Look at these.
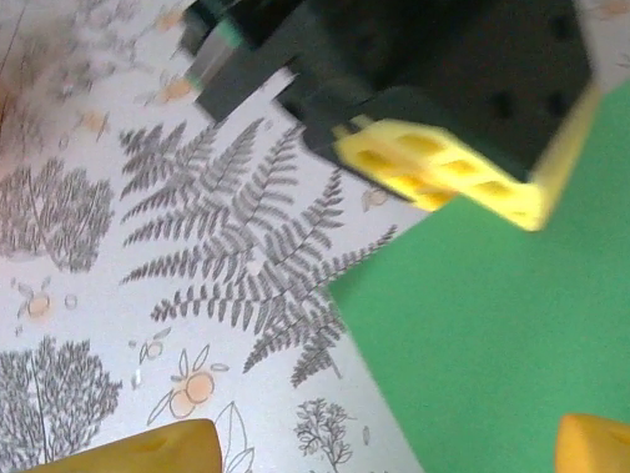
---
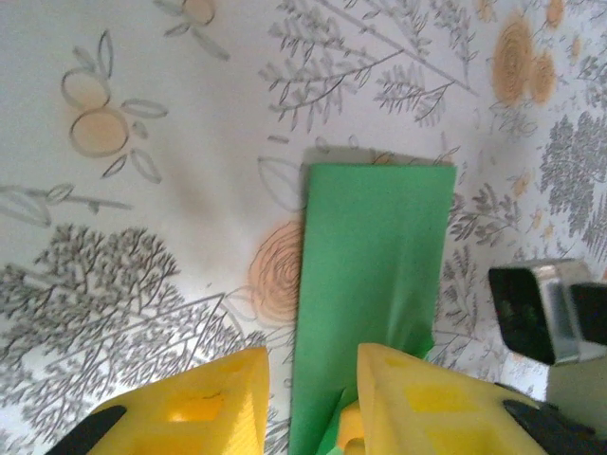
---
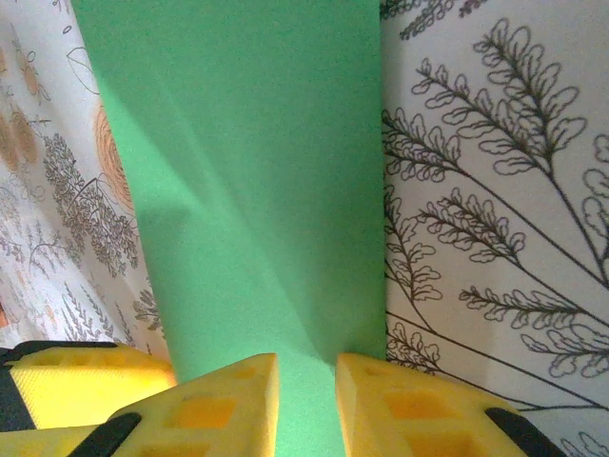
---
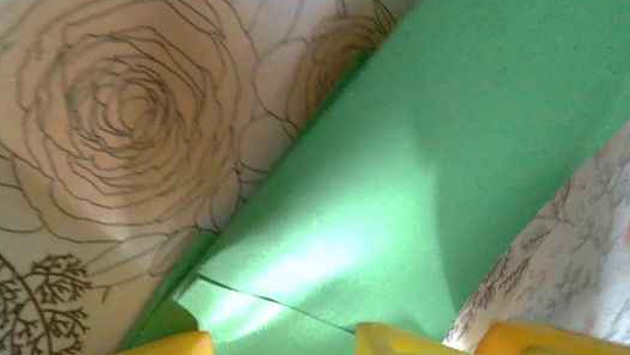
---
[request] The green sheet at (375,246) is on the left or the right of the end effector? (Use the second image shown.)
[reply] right
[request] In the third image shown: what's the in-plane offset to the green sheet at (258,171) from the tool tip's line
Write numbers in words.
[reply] one centimetre left / five centimetres up
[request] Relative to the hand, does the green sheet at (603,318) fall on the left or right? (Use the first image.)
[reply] right
